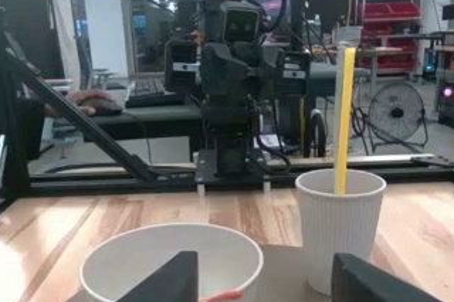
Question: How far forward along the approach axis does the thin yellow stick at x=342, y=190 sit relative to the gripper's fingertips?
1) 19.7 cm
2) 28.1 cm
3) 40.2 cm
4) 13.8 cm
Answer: 2) 28.1 cm

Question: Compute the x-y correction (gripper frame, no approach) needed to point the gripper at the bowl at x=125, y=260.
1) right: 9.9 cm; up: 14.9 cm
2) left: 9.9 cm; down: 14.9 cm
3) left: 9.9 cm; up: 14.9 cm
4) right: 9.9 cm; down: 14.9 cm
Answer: 2) left: 9.9 cm; down: 14.9 cm

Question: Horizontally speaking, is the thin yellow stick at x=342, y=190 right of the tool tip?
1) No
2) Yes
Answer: 2) Yes

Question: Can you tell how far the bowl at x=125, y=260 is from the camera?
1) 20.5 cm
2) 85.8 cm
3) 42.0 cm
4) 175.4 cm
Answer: 3) 42.0 cm

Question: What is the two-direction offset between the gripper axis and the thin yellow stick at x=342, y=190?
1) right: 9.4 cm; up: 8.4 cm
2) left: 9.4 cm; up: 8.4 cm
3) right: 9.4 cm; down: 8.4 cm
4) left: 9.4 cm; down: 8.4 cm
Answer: 3) right: 9.4 cm; down: 8.4 cm

